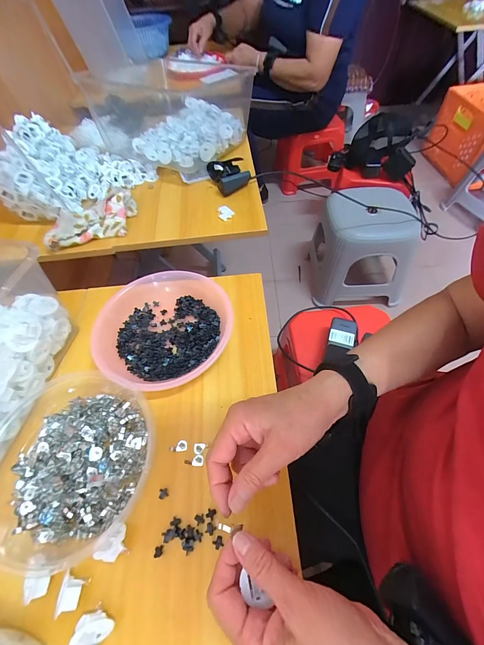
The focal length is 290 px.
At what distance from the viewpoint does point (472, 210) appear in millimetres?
1301

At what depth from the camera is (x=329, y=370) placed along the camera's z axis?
26.8 cm

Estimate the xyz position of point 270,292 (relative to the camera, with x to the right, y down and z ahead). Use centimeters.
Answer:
(10.9, -11.8, 111.5)

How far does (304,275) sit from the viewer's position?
1140mm

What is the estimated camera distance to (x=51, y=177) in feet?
1.891

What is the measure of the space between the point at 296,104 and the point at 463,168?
0.947m

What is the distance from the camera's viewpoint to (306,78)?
3.114 ft

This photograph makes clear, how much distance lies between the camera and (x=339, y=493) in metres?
0.344

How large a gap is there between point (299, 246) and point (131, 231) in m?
0.805

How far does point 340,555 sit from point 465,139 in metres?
1.742

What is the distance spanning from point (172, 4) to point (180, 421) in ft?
5.363

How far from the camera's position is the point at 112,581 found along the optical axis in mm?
270

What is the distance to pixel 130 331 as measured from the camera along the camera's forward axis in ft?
1.406

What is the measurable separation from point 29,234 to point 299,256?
0.927m

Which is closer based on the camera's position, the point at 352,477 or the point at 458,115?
the point at 352,477

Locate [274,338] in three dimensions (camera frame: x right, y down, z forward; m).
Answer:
(0.110, 0.054, 0.987)

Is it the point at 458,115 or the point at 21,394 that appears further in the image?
the point at 458,115

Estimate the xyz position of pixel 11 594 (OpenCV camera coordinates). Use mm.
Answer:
(-218, 258, 272)

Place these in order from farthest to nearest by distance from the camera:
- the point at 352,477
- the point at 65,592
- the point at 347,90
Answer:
the point at 347,90 → the point at 352,477 → the point at 65,592

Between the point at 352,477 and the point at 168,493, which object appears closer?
the point at 168,493

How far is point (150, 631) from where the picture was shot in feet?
0.809

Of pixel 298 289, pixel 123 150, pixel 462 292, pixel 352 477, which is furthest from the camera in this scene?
pixel 298 289

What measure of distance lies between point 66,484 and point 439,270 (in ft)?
4.438
